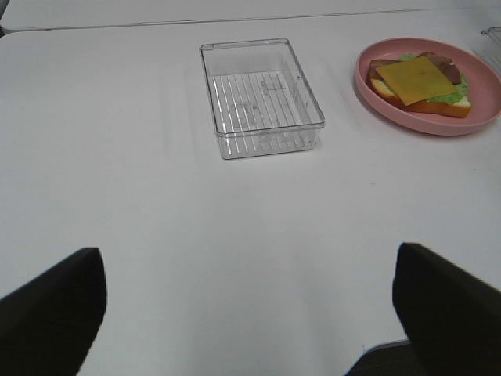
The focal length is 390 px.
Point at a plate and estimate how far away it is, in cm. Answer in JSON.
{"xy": [484, 89], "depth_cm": 57.5}
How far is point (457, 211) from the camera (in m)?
0.447
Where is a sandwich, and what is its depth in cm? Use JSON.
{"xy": [423, 82], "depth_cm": 55.3}
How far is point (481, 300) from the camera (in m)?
0.084
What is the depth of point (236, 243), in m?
0.408
